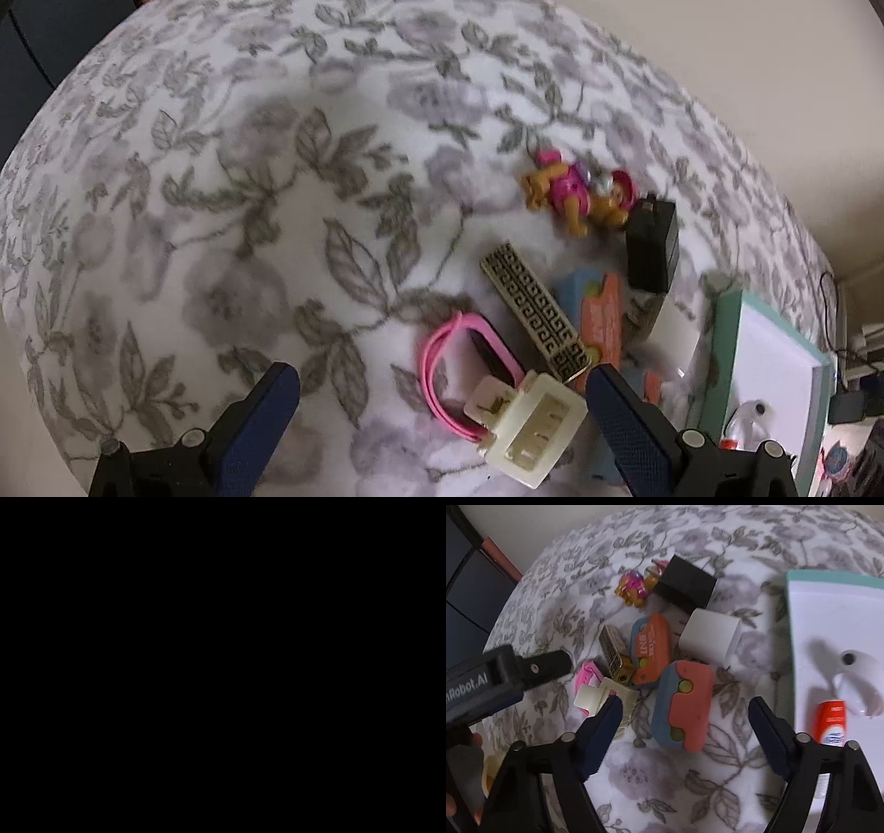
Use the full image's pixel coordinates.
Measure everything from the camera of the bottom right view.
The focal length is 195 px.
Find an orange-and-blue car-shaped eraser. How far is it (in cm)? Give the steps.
Position in the image: (684, 706)
Edge pixels: (655, 700), (709, 710)
Size in the image = √((709 − 655)² + (710 − 700)²) = 55 px
Physical size ≈ 4.1 cm
Depth = focal length × physical size / size in the image = 195 × 4.1 / 55 = 14.5 cm
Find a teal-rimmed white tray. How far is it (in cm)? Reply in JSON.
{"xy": [837, 577], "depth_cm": 13.5}
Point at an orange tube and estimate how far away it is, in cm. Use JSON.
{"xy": [831, 719], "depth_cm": 9.8}
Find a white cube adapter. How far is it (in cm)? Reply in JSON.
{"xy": [712, 640], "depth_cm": 14.9}
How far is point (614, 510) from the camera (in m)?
0.444
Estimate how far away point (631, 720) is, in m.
0.166
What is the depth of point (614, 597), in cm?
24.9
